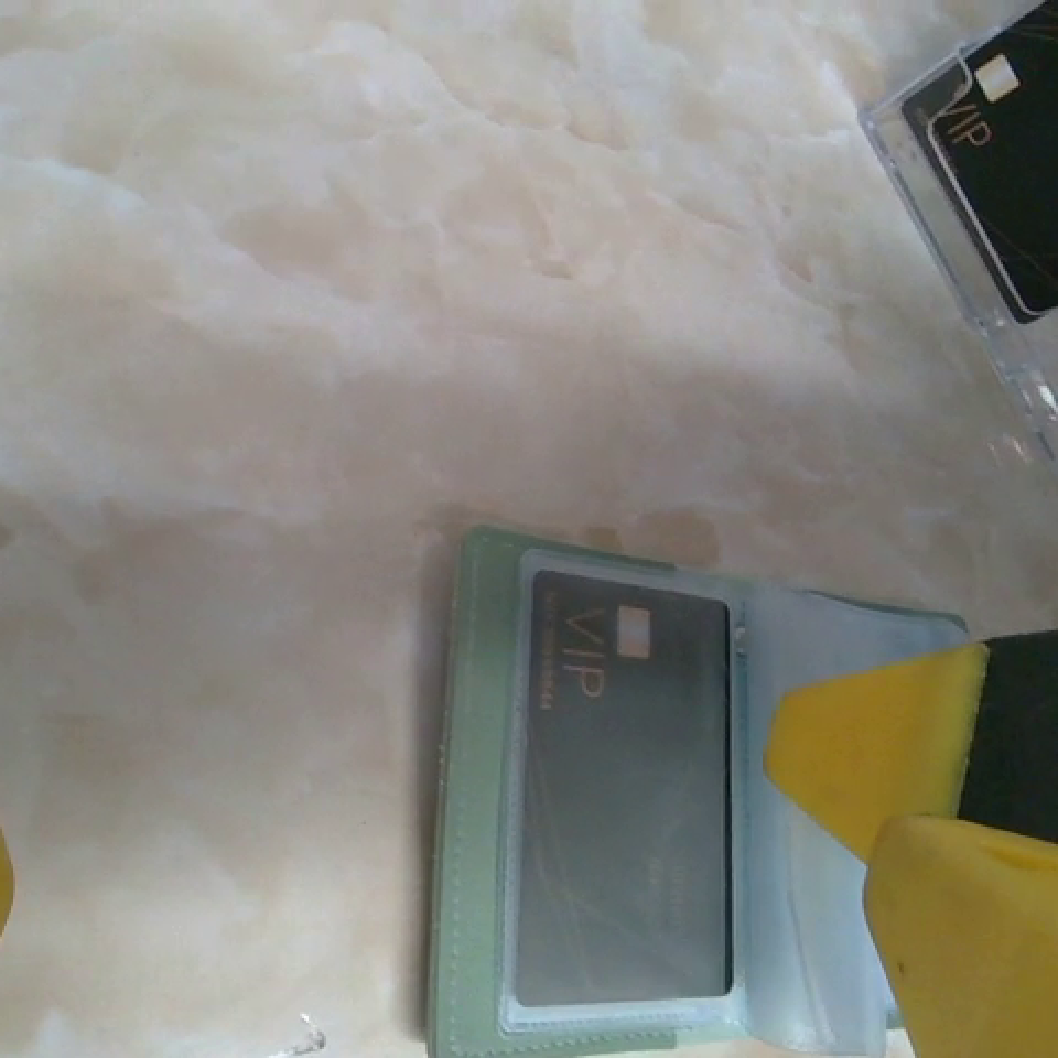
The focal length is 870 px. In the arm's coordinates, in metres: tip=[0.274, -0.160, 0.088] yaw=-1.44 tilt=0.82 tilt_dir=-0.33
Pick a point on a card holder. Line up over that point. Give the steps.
Card holder: at (468, 884)
Spot straight below the gripper: (258, 817)
Gap right in the image ≈ 0.039 m
Gap up in the image ≈ -0.012 m
Image right, in the arm's axes = (cos(yaw), sin(yaw)) = (cos(-1.44), sin(-1.44)) = (0.130, -0.991)
Image up, in the arm's axes = (-sin(yaw), cos(yaw)) = (0.991, 0.130)
Move = gap right * image right + gap up * image up = 0.039 * (0.130, -0.991) + (-0.012) * (0.991, 0.130) = (-0.007, -0.040) m
Goal = tip + move = (0.274, -0.160) + (-0.007, -0.040) = (0.267, -0.200) m
Length of the move = sqrt((-0.007)^2 + (-0.040)^2) = 0.041 m
Lined up to begin with (within 0.02 m)? 0.041 >= 0.02, so no
